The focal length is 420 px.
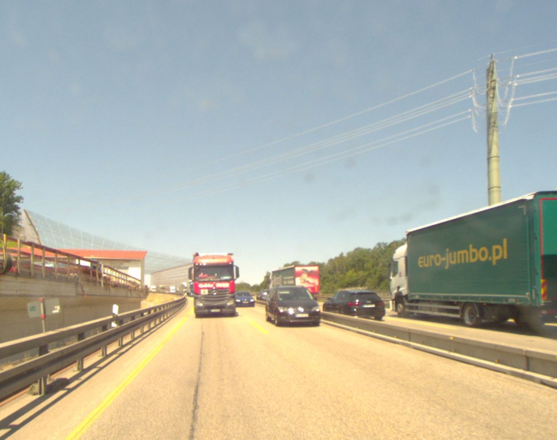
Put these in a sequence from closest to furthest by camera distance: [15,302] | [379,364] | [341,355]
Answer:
[379,364] < [341,355] < [15,302]

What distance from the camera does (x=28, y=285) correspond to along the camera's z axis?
16283 mm

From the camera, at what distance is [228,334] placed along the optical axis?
15.4m

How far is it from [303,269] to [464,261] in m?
28.3

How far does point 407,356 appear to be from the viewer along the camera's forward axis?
1034cm

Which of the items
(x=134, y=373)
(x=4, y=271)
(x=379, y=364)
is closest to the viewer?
(x=134, y=373)

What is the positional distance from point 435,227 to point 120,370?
13791 mm

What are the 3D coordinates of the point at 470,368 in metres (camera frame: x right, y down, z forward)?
(3.55, 2.85, 8.26)

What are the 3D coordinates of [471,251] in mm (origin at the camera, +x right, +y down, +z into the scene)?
(6454, 1256, 15787)

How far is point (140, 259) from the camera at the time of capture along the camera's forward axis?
206 feet

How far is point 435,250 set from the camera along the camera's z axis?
18.1 meters

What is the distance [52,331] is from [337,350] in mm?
17399

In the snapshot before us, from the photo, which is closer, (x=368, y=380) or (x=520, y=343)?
(x=368, y=380)

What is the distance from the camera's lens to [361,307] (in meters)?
17.8

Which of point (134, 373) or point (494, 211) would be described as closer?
point (134, 373)

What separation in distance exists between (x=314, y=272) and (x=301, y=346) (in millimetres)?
31986

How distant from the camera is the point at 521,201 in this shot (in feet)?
44.6

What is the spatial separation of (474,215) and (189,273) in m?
14.9

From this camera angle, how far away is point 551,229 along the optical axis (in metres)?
12.5

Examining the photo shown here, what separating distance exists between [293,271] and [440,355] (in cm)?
3639

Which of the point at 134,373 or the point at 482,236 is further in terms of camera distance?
the point at 482,236

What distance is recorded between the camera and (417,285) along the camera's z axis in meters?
19.6

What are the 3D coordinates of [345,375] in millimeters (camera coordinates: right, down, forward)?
(1250, 3015, 8084)
